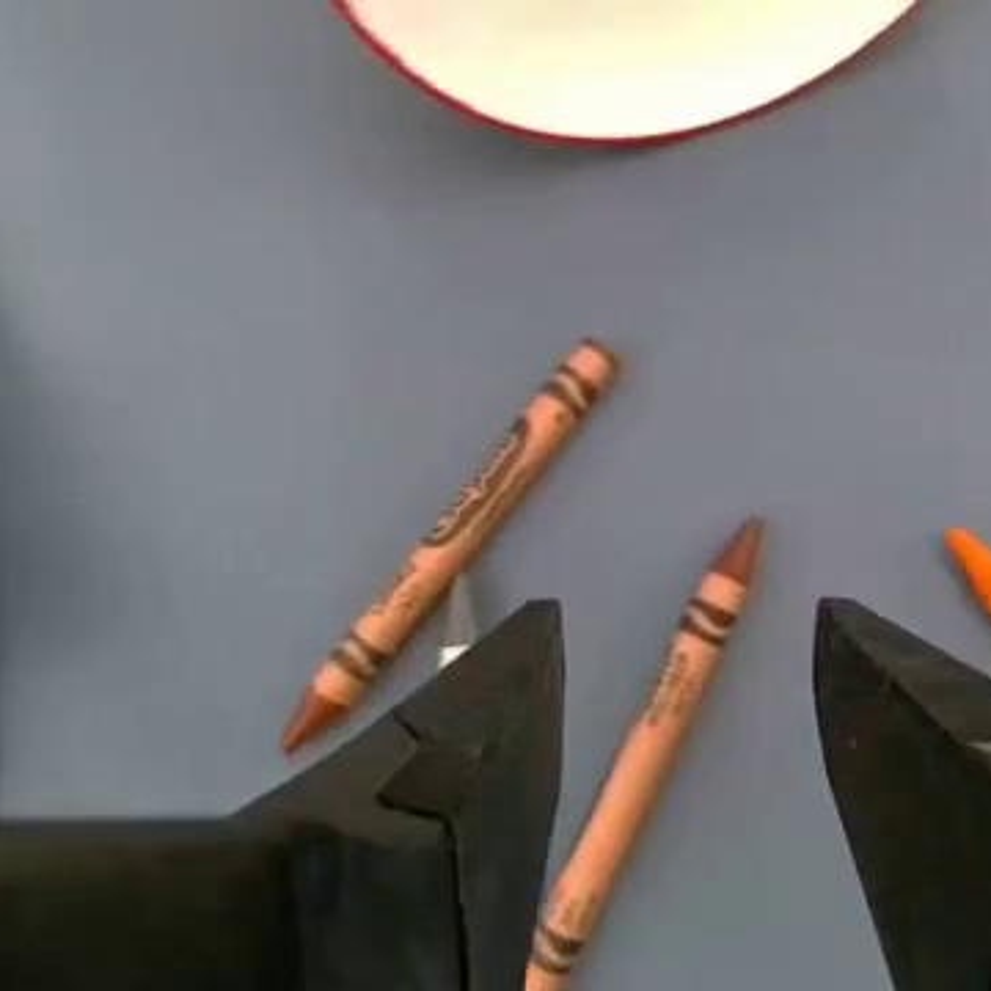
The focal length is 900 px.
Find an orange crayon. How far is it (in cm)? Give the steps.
Position in the image: (587, 373)
Endpoints: (285, 750), (605, 350)
Apparent span = √((605 - 285)² + (750 - 350)²) = 512 px
Actual span ≈ 9.1 cm
Distance = focal length × actual span / apparent span = 900 × 9.1 / 512 = 16.0 cm
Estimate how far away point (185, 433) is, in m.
0.17
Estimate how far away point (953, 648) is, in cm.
15.8
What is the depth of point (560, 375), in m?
0.16
